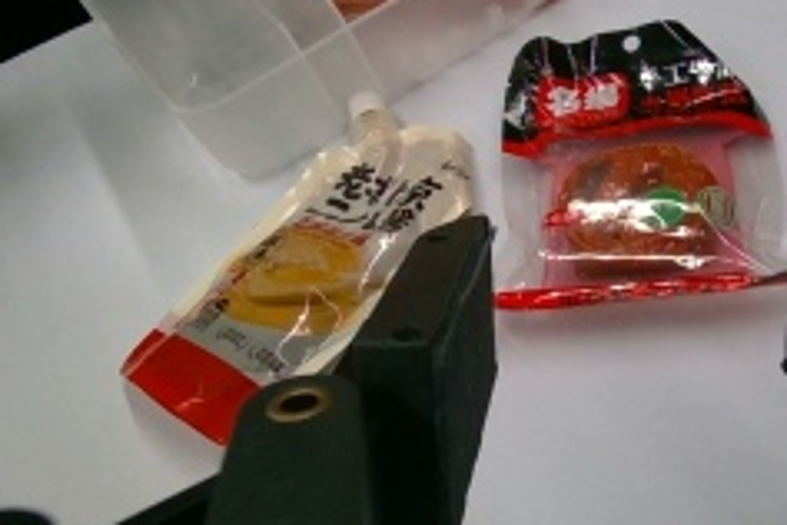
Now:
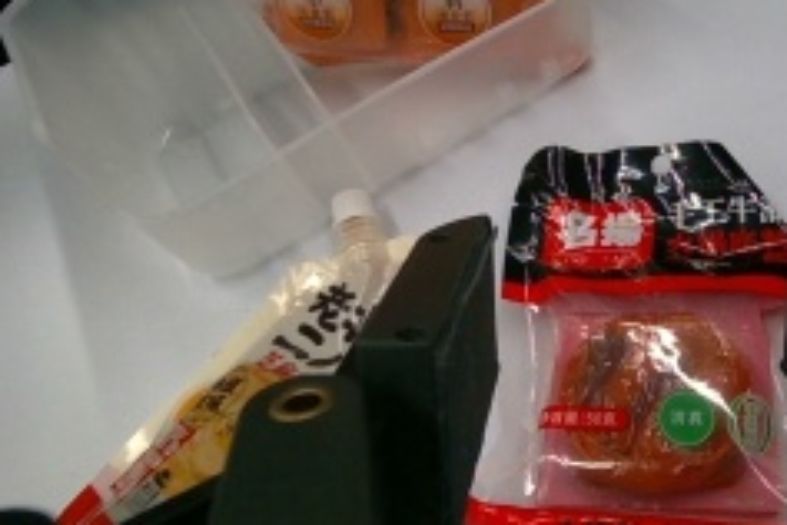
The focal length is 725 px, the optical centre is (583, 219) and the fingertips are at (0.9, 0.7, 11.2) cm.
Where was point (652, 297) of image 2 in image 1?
[629, 137]
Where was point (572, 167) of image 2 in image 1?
[556, 54]
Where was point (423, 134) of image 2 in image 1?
[423, 52]
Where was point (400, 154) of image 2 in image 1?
[404, 73]
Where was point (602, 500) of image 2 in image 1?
[600, 274]
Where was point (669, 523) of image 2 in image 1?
[655, 284]
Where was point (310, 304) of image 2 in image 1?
[335, 182]
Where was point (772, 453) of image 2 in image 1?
[736, 228]
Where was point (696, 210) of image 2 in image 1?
[663, 78]
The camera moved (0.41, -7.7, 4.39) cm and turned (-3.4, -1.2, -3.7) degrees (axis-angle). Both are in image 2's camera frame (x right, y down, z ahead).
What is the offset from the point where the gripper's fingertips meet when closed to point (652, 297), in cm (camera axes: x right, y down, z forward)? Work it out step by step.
Match in image 1: (629, 137)
Lens distortion: small
Corrected for the turn = (629, 137) rotated by (3.4, 1.2, 3.7) degrees = (651, 97)
Disparity in y = 97 - 297 = -200 px
Pixels from centre = 97 - 219 = -122 px
Depth = (focal length · move down - pixels from centre · move ahead) / disparity = (725 · (-7.7) - (-122) · 4.39) / (-200) = (-5582.5 - (-535.58)) / (-200) = -5046.92 / (-200) = 25.2 cm
Right of the camera = (x - centre x) · depth / focal length = (652 - 583) · 25.2 / 725 = 2.4 cm
Down from the camera = (y - centre y) · depth / focal length = (297 - 219) · 25.2 / 725 = 2.7 cm
From the fingertips = (right, down, depth) - fingertips = (2.4, 2.7, 25.2) - (0.9, 0.7, 11.2) = (1.5, 2.0, 14.0) cm
Would the fingertips close on that exact spot? no
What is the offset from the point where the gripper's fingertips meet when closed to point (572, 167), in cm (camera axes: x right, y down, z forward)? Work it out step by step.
Match in image 1: (556, 54)
Lens distortion: small
Corrected for the turn = (556, 54) rotated by (3.4, 1.2, 3.7) degrees = (583, 7)
Disparity in y = 7 - 167 = -160 px
Pixels from centre = 7 - 219 = -212 px
Depth = (focal length · move down - pixels from centre · move ahead) / disparity = (725 · (-7.7) - (-212) · 4.39) / (-160) = (-5582.5 - (-930.68)) / (-160) = -4651.82 / (-160) = 29.1 cm
Right of the camera = (x - centre x) · depth / focal length = (572 - 583) · 29.1 / 725 = -0.4 cm
Down from the camera = (y - centre y) · depth / focal length = (167 - 219) · 29.1 / 725 = -2.1 cm
From the fingertips = (right, down, depth) - fingertips = (-0.4, -2.1, 29.1) - (0.9, 0.7, 11.2) = (-1.3, -2.8, 17.9) cm
Would the fingertips close on that exact spot? no
